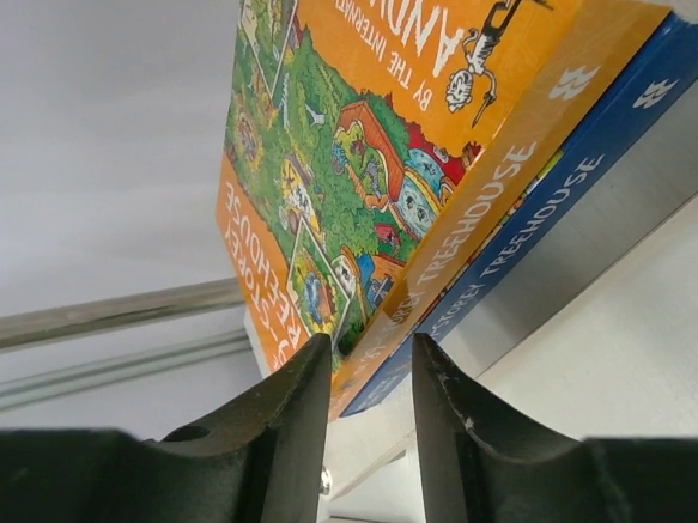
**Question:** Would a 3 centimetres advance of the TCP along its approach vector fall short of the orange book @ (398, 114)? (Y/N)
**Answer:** N

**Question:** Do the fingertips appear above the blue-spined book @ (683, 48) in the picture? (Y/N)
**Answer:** N

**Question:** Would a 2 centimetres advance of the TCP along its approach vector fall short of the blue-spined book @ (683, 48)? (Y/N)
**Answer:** N

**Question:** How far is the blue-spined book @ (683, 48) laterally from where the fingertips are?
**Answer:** right: 6.0 centimetres

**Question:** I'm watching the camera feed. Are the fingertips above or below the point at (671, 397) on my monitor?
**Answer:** above

